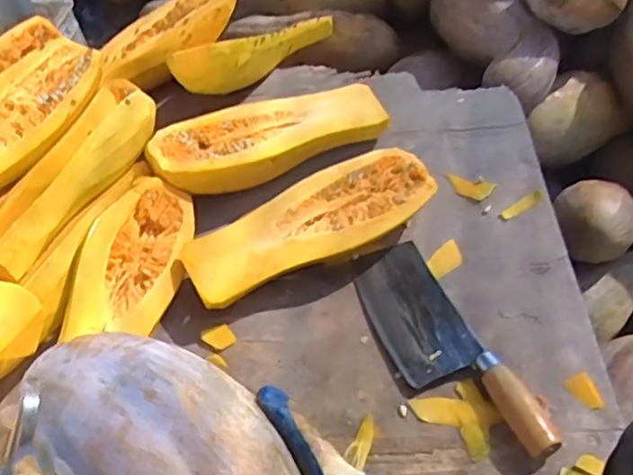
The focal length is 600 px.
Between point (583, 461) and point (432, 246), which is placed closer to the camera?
point (583, 461)

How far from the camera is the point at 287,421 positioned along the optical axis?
420 millimetres

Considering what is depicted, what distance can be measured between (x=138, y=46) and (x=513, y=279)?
26.21 inches

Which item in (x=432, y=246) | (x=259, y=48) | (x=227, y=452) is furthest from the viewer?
(x=259, y=48)

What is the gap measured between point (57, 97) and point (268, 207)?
0.295 metres

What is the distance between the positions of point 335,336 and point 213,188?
9.68 inches

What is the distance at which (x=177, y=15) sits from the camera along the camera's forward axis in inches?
38.89

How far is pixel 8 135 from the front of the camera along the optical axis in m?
0.706

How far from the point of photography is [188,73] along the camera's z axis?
801 millimetres

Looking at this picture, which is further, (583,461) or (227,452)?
(583,461)

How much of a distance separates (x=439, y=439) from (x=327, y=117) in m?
0.416

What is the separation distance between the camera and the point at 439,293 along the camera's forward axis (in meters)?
0.646

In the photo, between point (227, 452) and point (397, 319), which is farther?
point (397, 319)

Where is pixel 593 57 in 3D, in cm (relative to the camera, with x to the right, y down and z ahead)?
(45.3, -29.4, 98.6)

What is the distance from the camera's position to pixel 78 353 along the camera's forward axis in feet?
1.461

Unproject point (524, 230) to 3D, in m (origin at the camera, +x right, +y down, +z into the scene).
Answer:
(0.238, -0.008, 0.690)

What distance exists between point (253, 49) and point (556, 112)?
482mm

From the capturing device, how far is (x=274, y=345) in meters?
0.628

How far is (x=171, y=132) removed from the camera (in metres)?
0.762

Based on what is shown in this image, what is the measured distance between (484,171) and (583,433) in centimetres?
35.8

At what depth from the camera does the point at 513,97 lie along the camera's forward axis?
2.725 feet

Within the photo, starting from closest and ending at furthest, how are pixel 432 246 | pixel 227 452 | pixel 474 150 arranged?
pixel 227 452
pixel 432 246
pixel 474 150

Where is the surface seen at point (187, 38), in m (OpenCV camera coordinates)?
(-0.200, -0.308, 0.934)
